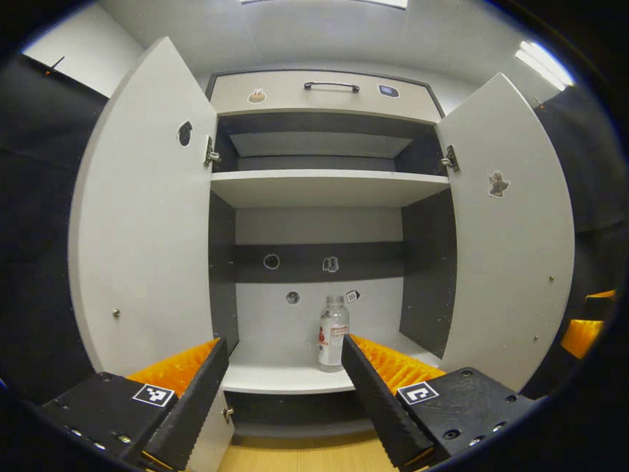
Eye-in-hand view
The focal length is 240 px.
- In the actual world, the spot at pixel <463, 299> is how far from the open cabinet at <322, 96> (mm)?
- 502 mm
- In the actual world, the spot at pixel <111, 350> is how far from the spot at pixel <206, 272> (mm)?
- 218 mm
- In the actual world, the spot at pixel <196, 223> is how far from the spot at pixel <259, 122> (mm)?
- 259 mm
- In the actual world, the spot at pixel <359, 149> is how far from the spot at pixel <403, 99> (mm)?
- 210 mm
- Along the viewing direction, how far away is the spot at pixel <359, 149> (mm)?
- 571 mm
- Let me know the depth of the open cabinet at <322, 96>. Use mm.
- 368 mm
